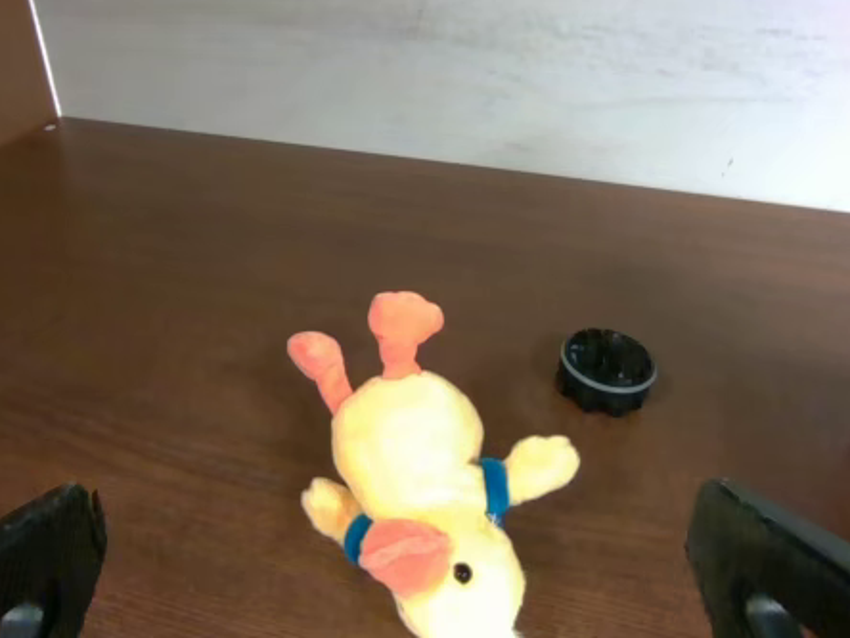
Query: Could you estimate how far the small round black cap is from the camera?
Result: 35.4 cm.
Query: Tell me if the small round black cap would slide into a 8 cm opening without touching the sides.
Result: Yes.
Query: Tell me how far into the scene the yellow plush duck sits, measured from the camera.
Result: 23.9 cm.
